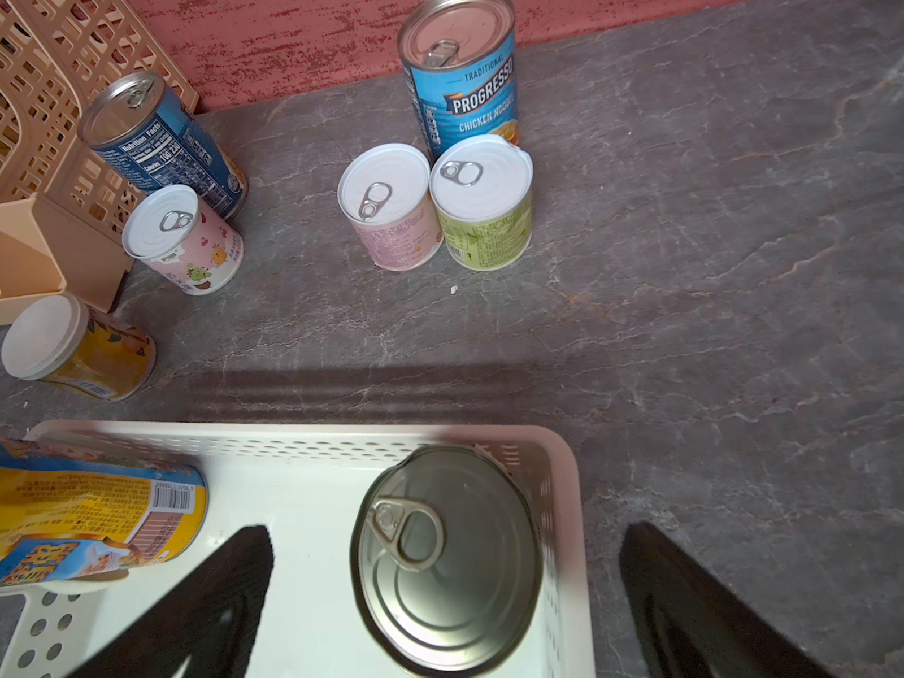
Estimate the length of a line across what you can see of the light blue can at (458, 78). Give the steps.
Physical size: about 7.9 cm
Endpoints: (407, 81), (515, 76)
Size in the image = sqrt((515 - 407)^2 + (81 - 76)^2) = 108 px
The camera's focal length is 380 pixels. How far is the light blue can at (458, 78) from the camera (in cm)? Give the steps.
Distance = focal length * physical size / size in the image = 380 * 7.9 / 108 = 27.8 cm
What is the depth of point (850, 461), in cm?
21.6
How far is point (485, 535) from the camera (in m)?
0.145
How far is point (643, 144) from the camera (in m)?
0.332
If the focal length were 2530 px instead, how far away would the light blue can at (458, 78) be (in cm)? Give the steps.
Distance = focal length * physical size / size in the image = 2530 * 7.9 / 108 = 185.1 cm
